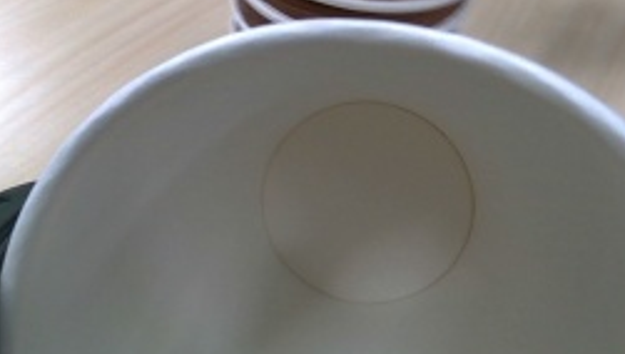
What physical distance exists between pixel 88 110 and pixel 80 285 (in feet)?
0.70

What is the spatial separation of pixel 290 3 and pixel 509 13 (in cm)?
23.1

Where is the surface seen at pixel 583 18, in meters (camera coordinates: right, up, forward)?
(0.174, 0.102, 0.363)

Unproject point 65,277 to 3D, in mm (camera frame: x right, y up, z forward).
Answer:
(-29, -12, 60)

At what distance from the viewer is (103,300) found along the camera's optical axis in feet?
0.21

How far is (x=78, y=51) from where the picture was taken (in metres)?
0.28

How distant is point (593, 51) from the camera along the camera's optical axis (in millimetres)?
341

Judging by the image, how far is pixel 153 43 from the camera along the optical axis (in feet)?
0.96

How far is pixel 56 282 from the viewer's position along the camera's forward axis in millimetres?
60

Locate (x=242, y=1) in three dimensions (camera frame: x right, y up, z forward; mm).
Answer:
(-26, 64, 194)

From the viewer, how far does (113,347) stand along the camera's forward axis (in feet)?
0.22

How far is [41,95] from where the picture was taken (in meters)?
0.26

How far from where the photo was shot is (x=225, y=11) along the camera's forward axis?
12.59 inches

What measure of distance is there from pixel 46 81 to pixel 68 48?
0.03 meters

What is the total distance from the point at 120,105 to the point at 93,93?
233 mm

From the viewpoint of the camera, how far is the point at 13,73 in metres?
0.27
